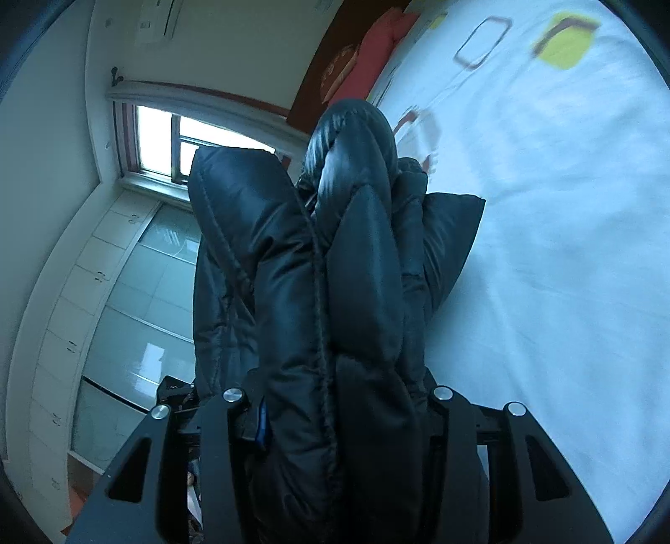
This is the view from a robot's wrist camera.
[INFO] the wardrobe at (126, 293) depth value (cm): 175
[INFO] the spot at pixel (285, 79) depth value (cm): 133
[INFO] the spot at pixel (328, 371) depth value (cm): 8
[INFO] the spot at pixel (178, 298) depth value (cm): 198
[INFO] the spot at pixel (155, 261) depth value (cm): 201
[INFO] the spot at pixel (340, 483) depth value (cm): 7
